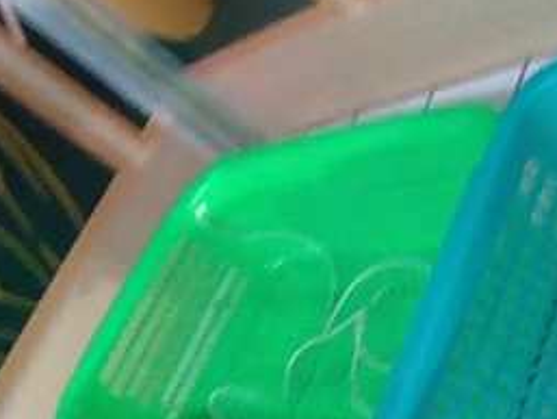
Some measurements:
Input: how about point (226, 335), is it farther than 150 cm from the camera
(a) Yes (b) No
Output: b
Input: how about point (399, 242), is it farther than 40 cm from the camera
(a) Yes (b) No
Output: a
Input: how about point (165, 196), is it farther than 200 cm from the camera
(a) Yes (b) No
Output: b
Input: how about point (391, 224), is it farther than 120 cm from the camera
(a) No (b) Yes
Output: a
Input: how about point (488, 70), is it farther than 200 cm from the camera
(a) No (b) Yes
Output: a
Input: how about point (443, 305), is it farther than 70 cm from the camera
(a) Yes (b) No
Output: b
